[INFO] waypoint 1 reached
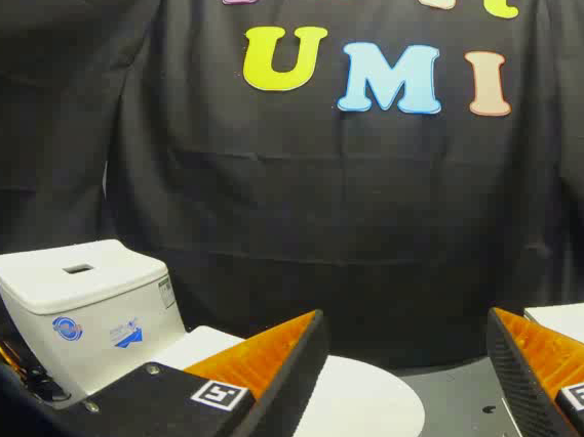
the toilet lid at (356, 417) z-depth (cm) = 42
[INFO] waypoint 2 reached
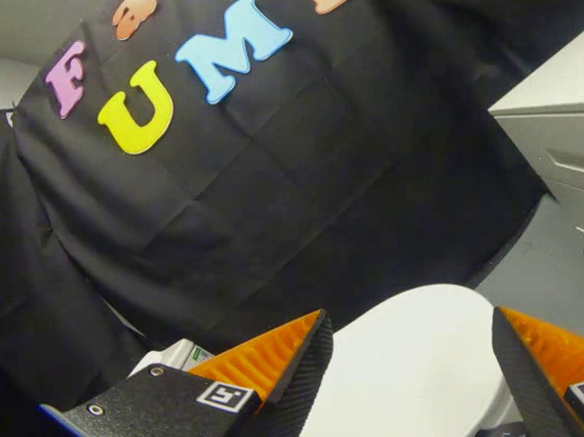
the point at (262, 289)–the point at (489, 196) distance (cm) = 90
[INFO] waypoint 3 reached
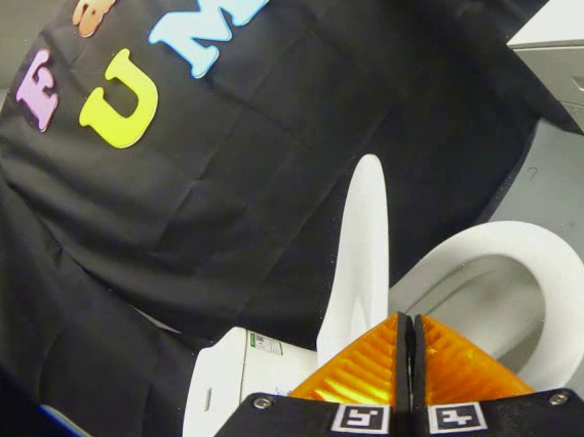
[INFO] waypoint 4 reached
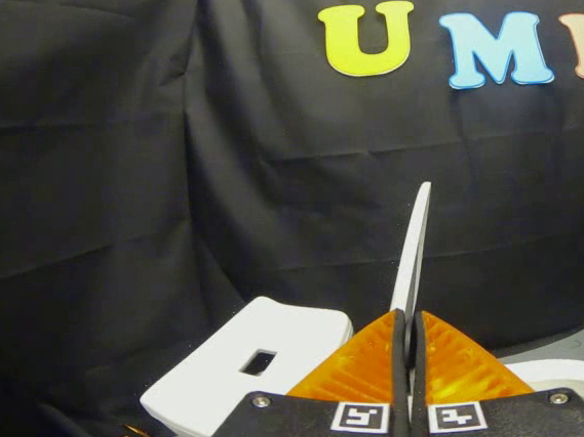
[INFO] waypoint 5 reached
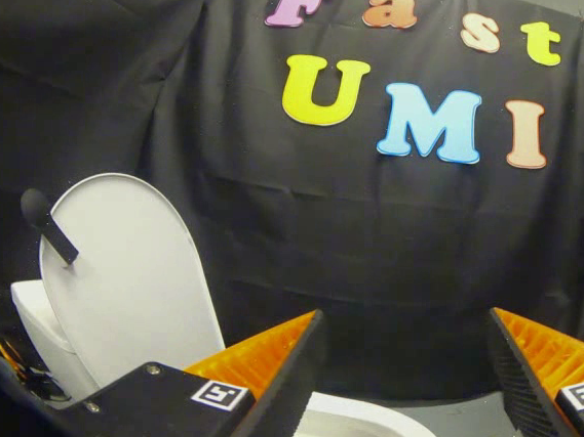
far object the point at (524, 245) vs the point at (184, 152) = point at (184, 152)
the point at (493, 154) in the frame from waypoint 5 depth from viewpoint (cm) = 103
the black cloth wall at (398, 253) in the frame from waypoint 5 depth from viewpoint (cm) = 109
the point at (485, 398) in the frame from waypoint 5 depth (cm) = 111
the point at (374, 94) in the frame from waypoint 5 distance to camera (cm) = 112
